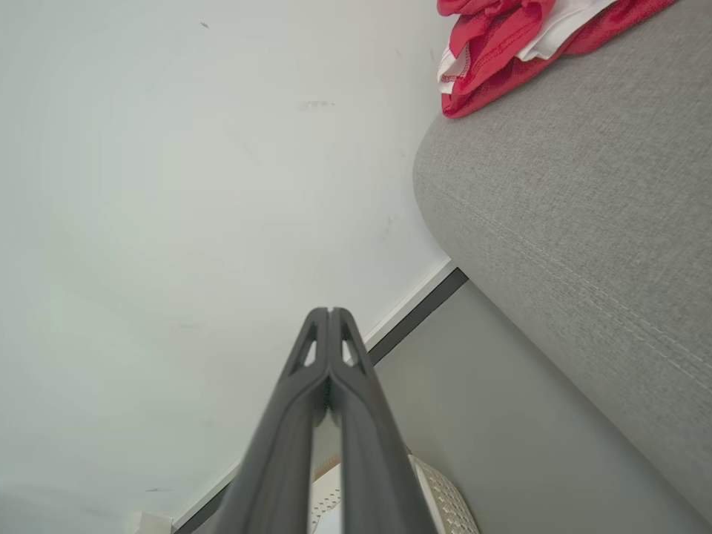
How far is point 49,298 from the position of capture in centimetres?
55.5

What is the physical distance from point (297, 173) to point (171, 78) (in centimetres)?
20.6

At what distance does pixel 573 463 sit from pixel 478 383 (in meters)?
0.181

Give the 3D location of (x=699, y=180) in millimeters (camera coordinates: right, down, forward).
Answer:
(160, -40, 173)

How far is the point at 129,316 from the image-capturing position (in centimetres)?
60.5

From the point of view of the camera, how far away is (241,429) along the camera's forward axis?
79.4cm

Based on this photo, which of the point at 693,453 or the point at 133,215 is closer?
the point at 693,453

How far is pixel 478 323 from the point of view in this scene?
666 mm

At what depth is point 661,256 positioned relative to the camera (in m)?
0.177

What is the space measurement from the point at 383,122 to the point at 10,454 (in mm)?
1017

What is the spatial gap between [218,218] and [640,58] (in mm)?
525

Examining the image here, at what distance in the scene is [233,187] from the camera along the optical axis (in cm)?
55.4

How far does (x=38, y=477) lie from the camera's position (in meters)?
0.720

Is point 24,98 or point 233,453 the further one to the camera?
point 233,453

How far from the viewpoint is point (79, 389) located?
64.7cm

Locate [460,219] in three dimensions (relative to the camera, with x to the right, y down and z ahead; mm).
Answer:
(95, -44, 343)

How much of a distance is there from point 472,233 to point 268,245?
38.1 cm

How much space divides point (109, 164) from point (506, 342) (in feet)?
2.196

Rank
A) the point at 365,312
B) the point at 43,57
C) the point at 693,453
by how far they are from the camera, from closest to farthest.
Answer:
the point at 693,453, the point at 43,57, the point at 365,312

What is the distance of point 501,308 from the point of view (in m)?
0.346

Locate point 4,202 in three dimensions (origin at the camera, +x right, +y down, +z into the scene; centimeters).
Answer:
(-51.1, -9.7, 47.9)

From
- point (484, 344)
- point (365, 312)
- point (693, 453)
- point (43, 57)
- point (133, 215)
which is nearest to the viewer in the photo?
point (693, 453)

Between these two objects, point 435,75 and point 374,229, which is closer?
point 435,75
